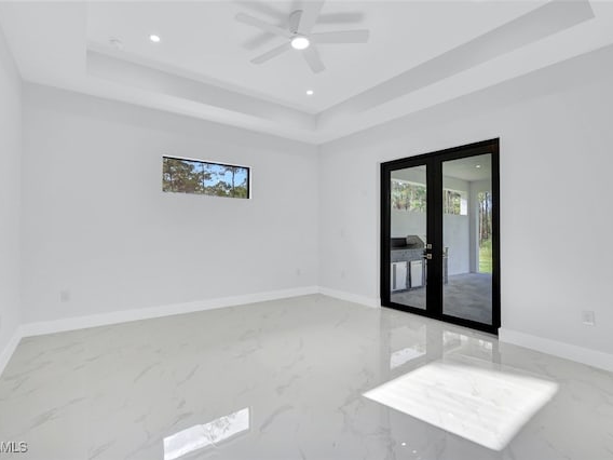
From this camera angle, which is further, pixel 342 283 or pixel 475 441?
pixel 342 283

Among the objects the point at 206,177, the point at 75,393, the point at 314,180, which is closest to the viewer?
the point at 75,393

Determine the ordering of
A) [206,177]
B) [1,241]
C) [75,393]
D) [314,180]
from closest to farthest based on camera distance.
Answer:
[75,393]
[1,241]
[206,177]
[314,180]

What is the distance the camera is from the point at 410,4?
2.87 metres

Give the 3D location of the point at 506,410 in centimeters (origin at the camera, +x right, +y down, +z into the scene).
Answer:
(134, 121, 223)

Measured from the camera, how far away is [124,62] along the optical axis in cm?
371

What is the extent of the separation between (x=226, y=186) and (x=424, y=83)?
3147mm

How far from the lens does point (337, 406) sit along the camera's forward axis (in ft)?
7.39

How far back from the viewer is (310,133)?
5.50 metres

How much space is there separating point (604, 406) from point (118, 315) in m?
4.85

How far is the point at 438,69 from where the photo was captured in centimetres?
366

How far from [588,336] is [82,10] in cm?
516

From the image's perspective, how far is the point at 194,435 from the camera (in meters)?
1.91

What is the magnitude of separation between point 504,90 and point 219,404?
13.6 ft

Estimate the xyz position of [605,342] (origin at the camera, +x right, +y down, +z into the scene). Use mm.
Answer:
(2659, 1003, 2984)

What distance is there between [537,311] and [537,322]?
11 centimetres

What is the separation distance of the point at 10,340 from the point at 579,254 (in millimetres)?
5497

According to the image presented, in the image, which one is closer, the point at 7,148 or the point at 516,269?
the point at 7,148

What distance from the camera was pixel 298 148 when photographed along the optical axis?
19.7ft

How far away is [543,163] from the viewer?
339 centimetres

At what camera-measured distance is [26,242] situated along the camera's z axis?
11.8 feet

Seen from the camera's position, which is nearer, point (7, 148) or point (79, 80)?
point (7, 148)

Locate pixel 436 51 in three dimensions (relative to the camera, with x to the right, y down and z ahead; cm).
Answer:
(140, -192, 357)
